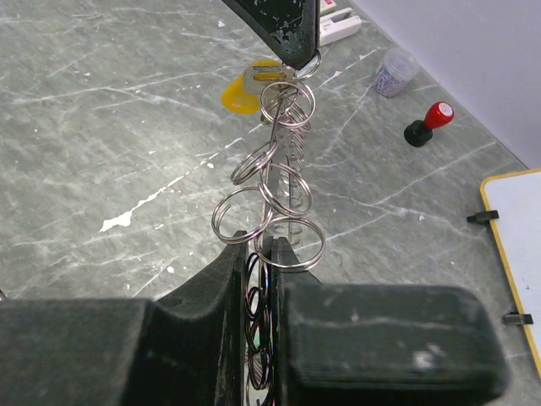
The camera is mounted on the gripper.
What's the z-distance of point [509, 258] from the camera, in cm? About 47.1 cm
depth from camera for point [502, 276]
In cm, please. About 49.4 cm
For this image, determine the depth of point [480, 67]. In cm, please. About 58.3 cm
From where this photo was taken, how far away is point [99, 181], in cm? About 39.1 cm
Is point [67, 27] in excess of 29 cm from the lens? Yes
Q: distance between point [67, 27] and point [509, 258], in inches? About 27.8 in
